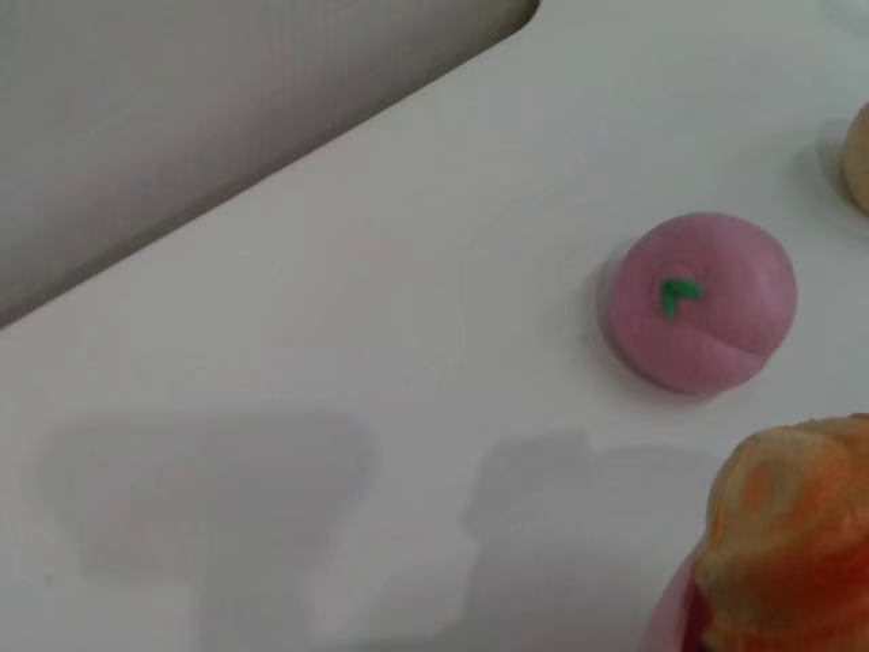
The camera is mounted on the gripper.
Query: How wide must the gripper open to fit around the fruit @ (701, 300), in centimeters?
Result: 6.1 cm.
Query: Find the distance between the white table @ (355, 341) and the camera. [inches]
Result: 12.0 in.
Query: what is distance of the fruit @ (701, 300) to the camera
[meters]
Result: 0.282 m.
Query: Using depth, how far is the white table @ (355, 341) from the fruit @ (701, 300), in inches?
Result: 4.8 in.
